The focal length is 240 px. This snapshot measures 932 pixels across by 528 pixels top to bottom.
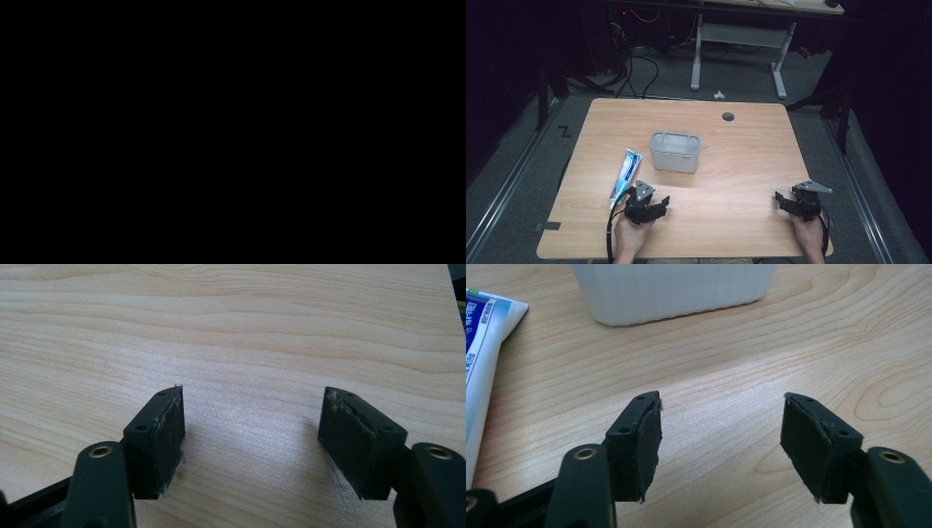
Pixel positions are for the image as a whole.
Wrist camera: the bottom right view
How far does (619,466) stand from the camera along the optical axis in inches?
2.72

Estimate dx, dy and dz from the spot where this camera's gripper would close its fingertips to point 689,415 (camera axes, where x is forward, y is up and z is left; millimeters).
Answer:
(24, -3, 15)

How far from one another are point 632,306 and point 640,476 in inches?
4.67

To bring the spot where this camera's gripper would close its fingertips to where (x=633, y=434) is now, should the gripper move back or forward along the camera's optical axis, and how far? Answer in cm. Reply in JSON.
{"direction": "back", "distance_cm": 4.5}

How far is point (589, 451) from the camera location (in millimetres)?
66

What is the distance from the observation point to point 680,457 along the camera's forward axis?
0.405ft

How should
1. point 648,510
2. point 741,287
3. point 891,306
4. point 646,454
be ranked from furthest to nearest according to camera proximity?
point 891,306 > point 741,287 > point 648,510 > point 646,454

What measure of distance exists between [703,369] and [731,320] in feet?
0.182

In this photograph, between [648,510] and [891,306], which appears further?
[891,306]

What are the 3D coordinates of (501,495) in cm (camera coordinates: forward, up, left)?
(10.7, -4.5, 8.9)

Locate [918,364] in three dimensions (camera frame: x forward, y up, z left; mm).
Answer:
(177, 24, -163)

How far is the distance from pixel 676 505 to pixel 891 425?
0.138 metres

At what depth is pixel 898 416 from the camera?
149 millimetres

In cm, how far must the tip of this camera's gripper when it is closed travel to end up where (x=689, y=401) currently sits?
3.3

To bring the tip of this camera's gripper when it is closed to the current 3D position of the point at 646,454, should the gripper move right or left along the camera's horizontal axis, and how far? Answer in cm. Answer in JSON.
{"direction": "left", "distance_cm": 2.7}

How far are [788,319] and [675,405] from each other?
12.1 cm

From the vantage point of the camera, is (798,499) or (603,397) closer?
(798,499)

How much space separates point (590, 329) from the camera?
0.168 m

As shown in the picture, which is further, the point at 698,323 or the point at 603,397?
the point at 698,323

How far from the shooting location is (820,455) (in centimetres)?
7.2

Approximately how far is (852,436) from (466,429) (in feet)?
0.479

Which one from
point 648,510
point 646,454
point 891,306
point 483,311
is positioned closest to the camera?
point 646,454

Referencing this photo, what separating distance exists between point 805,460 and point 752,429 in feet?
0.184

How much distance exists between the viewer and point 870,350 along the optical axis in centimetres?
18.1

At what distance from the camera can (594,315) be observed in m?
0.162

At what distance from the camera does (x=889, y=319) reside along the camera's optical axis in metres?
0.204

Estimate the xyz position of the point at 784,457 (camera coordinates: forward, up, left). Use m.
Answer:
(0.129, -0.033, -0.046)
